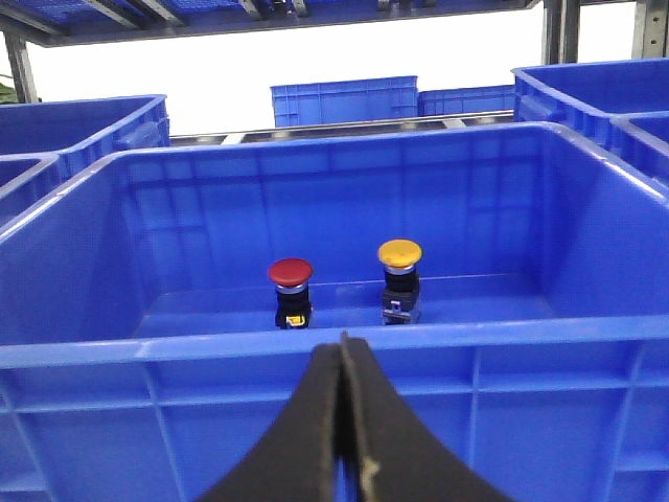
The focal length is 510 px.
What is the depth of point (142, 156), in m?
0.492
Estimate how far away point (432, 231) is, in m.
0.517
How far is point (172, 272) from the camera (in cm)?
54.3
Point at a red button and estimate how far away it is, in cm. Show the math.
Location: (290, 272)
Endpoints: (268, 277), (312, 268)
Apparent span = √((312 - 268)² + (277 - 268)²) = 45 px
Real span ≈ 3.8 cm
Distance = focal length · real span / apparent span = 510 · 3.8 / 45 = 43.1 cm
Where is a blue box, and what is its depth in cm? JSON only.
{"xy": [282, 373], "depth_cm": 21.4}
